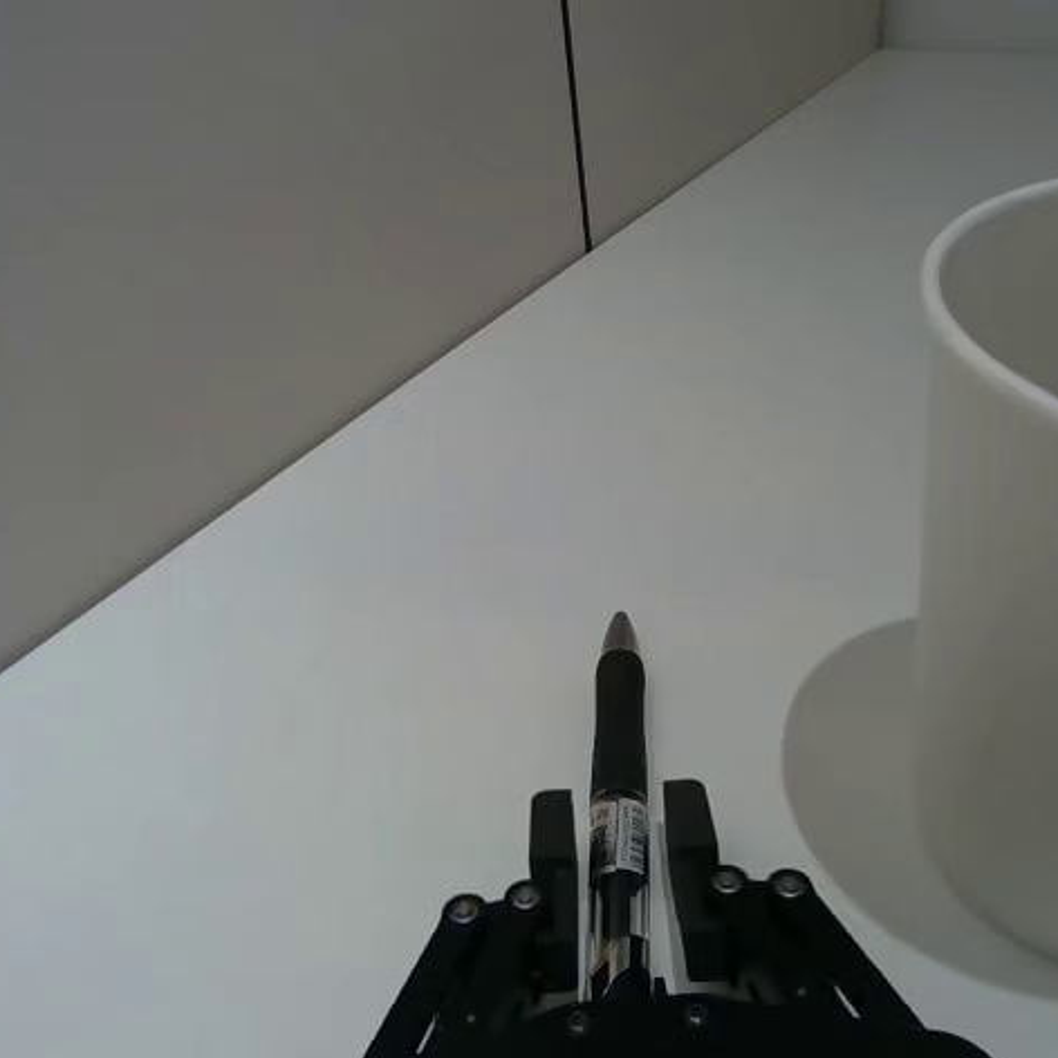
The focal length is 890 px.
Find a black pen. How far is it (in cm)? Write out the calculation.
Position in the image: (619, 740)
Opposite edges: (590, 805), (646, 805)
Span in the image = 646 - 590 = 56 px
True span ≈ 1.1 cm
Distance from the camera = focal length × true span / span in the image = 890 × 1.1 / 56 = 17.5 cm
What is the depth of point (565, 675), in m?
0.218
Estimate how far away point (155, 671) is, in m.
0.230
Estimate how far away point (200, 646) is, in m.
0.237
